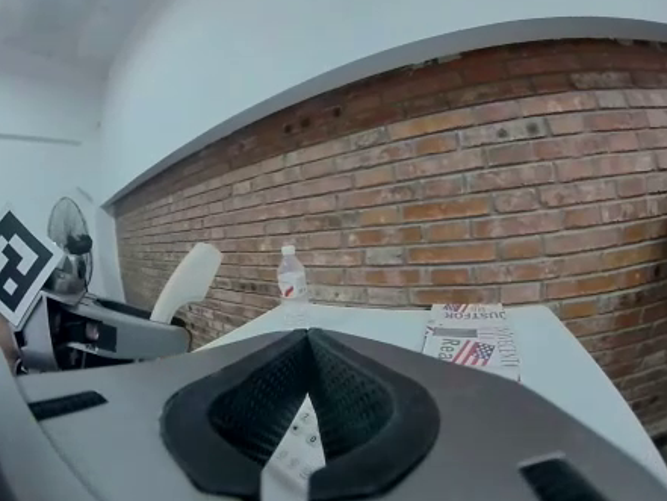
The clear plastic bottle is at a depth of 54.3 cm.
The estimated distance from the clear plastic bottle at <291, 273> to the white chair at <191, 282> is 36.5 cm.
